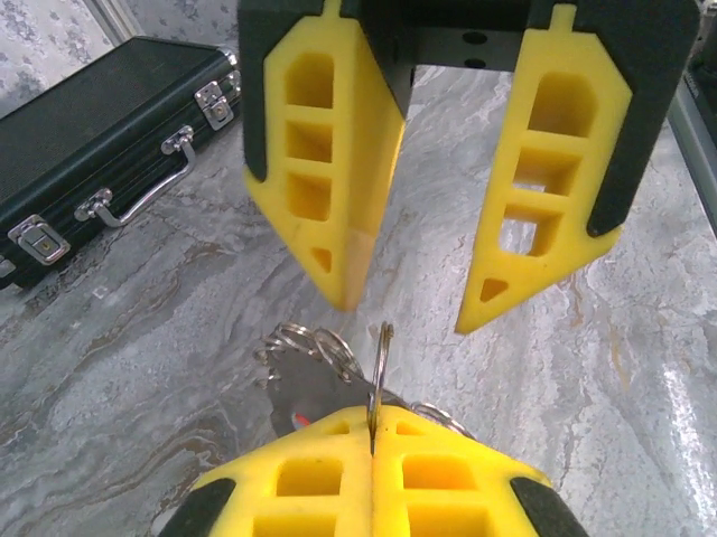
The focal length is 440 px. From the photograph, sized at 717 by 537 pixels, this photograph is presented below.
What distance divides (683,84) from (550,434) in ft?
0.997

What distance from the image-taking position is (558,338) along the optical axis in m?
0.241

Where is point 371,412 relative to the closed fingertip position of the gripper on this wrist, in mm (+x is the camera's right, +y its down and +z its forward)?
(0, -8, -9)

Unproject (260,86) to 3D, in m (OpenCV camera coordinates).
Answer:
(-0.021, -0.037, 0.089)

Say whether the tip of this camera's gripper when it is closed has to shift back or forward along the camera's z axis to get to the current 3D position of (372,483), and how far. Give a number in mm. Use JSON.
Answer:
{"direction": "back", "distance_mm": 30}

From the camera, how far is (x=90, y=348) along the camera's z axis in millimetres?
319

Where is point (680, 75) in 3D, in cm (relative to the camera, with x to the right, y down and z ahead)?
(5.1, -3.1, 7.0)

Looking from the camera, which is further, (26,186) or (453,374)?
(26,186)

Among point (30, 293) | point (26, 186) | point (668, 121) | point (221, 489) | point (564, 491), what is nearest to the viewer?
point (221, 489)

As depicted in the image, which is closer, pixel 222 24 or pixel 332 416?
pixel 332 416

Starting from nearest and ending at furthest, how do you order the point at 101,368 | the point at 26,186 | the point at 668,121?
the point at 101,368 → the point at 668,121 → the point at 26,186

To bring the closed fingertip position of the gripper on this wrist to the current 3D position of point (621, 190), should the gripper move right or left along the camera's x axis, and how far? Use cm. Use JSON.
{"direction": "right", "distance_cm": 4.4}

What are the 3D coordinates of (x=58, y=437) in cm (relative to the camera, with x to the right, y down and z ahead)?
(-19.5, 10.8, 27.7)

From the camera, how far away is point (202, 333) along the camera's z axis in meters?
0.303

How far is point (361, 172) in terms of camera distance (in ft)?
0.323

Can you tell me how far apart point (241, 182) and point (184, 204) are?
0.185ft

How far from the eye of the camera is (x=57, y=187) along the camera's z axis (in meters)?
0.353

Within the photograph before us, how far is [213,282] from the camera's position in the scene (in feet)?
1.084

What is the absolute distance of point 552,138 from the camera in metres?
0.077

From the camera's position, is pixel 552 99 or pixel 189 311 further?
pixel 189 311

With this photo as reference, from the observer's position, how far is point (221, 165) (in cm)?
42.7

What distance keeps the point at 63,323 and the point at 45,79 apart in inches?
18.22

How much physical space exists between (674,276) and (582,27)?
230mm

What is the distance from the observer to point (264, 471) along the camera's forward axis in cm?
6.7

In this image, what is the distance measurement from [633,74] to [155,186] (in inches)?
16.61

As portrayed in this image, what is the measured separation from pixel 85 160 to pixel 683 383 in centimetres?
44.2

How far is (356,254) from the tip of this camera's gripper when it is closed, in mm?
41
